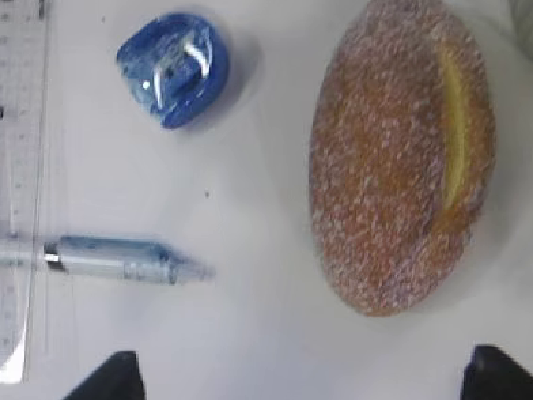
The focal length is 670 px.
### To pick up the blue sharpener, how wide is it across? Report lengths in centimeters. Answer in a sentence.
I'd say 4.1 cm.

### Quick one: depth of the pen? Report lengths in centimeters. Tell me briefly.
26.8 cm from the camera.

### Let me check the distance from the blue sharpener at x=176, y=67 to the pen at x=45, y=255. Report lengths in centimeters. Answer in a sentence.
That's roughly 9.1 cm.

